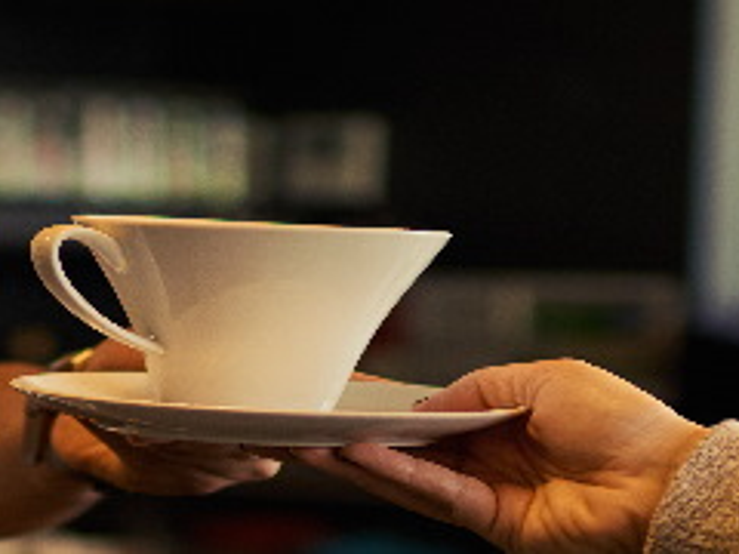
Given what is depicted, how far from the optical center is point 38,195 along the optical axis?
4.60 meters

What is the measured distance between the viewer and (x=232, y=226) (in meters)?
1.06

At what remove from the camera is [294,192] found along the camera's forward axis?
16.1 feet

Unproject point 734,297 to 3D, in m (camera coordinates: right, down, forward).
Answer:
(0.72, 0.04, 4.75)

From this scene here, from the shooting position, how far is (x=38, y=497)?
1.42 m

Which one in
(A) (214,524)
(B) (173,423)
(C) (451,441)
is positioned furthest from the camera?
(A) (214,524)

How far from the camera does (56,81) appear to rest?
4764 millimetres

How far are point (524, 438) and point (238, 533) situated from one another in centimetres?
291

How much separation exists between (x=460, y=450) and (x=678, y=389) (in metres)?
3.22

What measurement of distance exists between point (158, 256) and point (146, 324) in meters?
0.06

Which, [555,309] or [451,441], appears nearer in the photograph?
[451,441]

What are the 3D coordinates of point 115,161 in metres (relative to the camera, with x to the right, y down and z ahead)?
(-0.50, -0.23, 4.66)

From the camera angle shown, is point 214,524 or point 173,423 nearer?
point 173,423

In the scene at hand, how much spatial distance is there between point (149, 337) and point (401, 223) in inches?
151

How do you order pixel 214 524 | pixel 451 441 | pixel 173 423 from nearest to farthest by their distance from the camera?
pixel 173 423 → pixel 451 441 → pixel 214 524

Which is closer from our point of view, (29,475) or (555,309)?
(29,475)

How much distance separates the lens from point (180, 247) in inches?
42.4

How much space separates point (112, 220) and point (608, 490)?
0.90 ft

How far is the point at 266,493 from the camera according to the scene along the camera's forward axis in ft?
13.8

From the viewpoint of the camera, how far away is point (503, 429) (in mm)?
1203

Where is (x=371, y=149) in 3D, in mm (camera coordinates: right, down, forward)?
(2, -259, 4867)

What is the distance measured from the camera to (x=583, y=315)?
181 inches

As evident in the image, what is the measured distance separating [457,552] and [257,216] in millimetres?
1297
